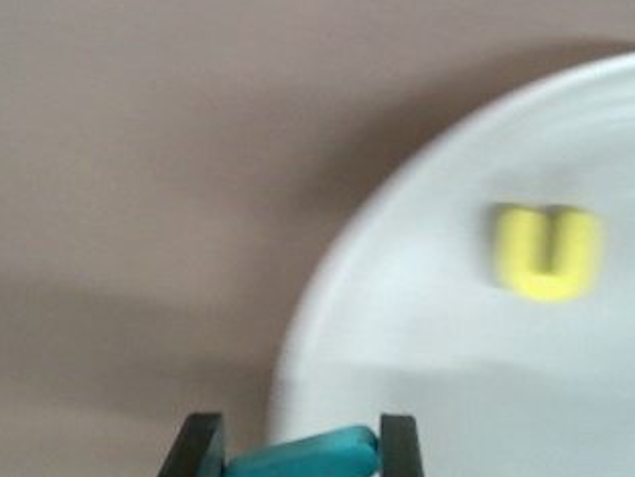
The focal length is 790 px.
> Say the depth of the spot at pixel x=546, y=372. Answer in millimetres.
215 millimetres
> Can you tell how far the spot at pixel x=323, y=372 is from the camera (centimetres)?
20.2 centimetres
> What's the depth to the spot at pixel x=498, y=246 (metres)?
0.203 metres
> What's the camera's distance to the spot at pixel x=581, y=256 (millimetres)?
198 millimetres
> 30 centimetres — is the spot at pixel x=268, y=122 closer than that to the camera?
yes
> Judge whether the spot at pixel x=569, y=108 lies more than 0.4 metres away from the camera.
no
